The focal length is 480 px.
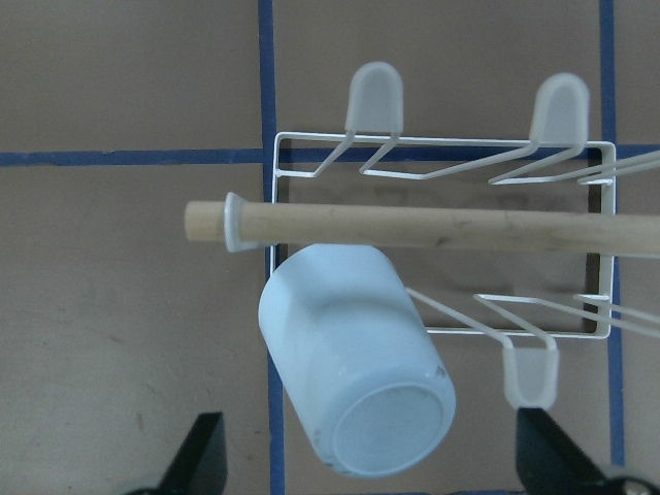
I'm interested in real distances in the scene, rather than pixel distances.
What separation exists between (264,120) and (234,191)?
0.053 metres

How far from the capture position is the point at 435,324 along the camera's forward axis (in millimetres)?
331

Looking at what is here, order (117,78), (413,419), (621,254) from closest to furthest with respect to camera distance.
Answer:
(621,254) < (413,419) < (117,78)

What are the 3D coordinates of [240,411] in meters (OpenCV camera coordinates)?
(-0.063, 0.113, 0.331)

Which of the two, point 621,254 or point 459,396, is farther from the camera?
point 459,396

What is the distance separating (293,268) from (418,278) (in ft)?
0.421

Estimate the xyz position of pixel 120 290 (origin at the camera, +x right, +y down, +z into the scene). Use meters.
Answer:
(-0.146, 0.029, 0.329)

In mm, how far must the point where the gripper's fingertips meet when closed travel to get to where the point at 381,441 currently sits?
31

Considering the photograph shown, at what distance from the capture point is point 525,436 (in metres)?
0.138

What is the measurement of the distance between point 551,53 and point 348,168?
16.2 centimetres

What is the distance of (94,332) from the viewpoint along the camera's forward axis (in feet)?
1.080

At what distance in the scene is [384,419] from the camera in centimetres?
18.2

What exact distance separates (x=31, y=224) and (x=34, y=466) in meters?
0.167

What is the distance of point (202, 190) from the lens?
0.330m

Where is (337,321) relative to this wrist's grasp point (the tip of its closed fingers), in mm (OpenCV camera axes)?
(-9, -27, 37)

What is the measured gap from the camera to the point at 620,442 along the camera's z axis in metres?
0.333

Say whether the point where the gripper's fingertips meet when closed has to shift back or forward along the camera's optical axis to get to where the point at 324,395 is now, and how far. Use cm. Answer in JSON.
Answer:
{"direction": "forward", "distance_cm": 1.9}

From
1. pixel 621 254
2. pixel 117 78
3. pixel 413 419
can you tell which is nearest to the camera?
pixel 621 254

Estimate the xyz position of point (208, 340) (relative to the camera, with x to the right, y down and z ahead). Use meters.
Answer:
(-0.085, 0.064, 0.330)

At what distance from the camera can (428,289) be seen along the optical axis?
0.331 metres

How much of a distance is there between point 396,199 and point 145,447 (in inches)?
9.55

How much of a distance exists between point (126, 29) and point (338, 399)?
293 millimetres

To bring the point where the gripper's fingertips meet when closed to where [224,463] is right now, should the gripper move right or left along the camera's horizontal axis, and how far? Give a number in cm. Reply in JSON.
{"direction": "left", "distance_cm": 4.5}

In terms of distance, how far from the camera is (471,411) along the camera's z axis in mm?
333

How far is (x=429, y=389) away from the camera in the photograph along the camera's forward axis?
0.182 metres

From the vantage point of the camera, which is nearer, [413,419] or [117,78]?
[413,419]

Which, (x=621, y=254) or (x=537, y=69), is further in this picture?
(x=537, y=69)
